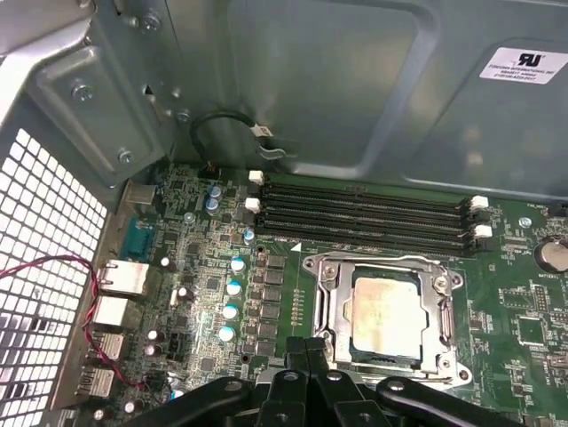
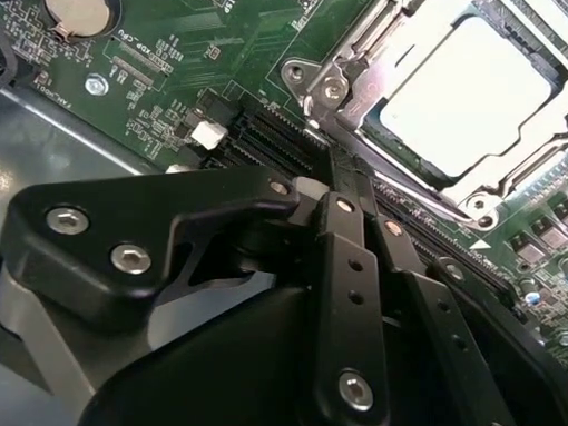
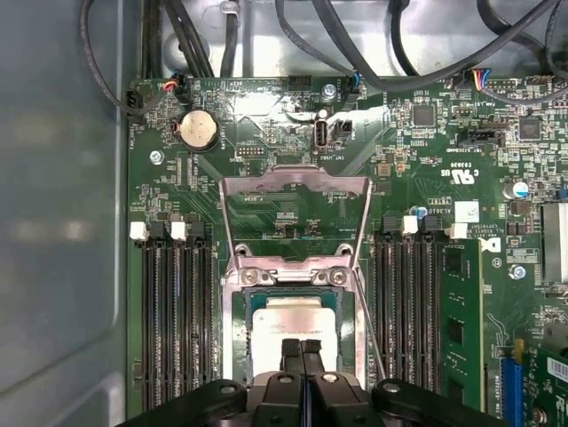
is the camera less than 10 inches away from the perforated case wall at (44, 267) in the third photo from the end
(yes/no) yes
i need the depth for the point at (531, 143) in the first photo 7.6 inches
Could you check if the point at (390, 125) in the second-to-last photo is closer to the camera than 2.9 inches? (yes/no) no
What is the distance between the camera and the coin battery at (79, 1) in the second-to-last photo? 5.3 inches
